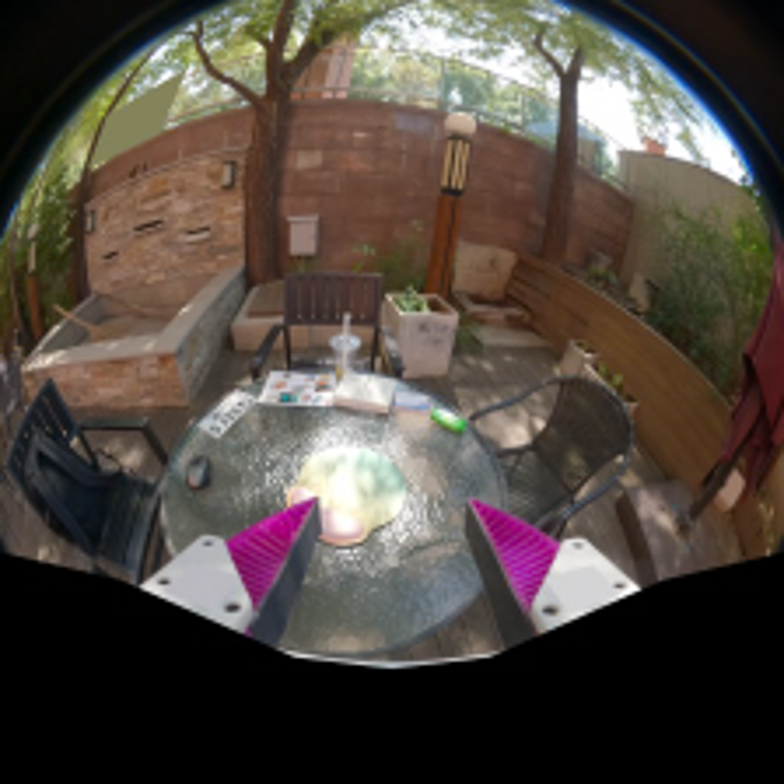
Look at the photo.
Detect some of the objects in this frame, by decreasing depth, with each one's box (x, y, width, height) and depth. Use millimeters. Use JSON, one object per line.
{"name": "white planter box", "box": [560, 340, 38, 34], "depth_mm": 2440}
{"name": "white planter box", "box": [382, 294, 76, 84], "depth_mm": 2119}
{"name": "lamp post", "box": [424, 112, 52, 186], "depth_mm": 1743}
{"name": "black patio chair", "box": [248, 273, 154, 105], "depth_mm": 1406}
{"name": "black patio chair", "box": [469, 378, 165, 161], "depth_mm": 985}
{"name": "clear plastic cup", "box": [329, 332, 31, 50], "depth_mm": 859}
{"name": "printed paper sheet", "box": [259, 371, 77, 35], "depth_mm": 841}
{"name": "open book", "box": [332, 374, 64, 39], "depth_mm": 827}
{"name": "green plastic object", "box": [430, 410, 36, 24], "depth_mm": 781}
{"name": "iridescent round placemat", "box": [287, 448, 119, 98], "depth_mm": 590}
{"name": "black computer mouse", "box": [186, 455, 24, 35], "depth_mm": 528}

